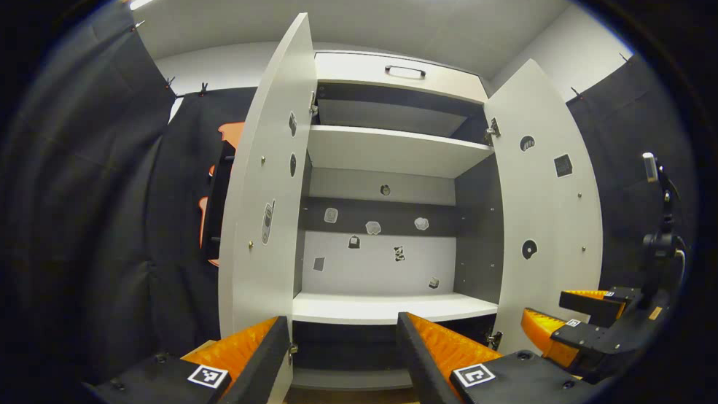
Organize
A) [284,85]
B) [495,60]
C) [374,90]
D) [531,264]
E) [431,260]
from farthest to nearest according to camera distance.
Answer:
[495,60]
[431,260]
[374,90]
[531,264]
[284,85]

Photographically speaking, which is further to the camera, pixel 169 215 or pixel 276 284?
pixel 169 215

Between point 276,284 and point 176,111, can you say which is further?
point 176,111

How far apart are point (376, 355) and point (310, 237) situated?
0.486 meters

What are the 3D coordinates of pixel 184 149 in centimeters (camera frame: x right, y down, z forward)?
(-80.3, -29.3, 83.3)

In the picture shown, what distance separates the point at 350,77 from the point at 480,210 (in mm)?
561

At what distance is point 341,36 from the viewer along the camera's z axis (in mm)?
1710

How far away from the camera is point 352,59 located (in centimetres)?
58.1

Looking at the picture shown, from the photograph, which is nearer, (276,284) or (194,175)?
(276,284)

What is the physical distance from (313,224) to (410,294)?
0.405m

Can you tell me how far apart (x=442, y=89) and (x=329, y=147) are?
38.6cm

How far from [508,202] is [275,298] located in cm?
54.5

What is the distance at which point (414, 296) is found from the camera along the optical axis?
2.168 feet

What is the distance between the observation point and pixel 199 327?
2.435 ft

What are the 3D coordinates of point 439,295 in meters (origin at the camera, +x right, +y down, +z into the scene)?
(0.264, 0.337, 0.664)

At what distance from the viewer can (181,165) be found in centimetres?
81.2

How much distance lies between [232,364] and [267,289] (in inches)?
7.86

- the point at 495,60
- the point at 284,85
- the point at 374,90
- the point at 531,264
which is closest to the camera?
the point at 284,85

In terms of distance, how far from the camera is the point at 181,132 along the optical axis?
83.4 cm

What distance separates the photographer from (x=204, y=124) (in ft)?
3.001

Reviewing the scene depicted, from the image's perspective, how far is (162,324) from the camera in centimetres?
58.9

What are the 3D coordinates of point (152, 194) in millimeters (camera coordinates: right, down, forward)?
(-847, -50, 682)

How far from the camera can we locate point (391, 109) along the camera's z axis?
0.689 meters
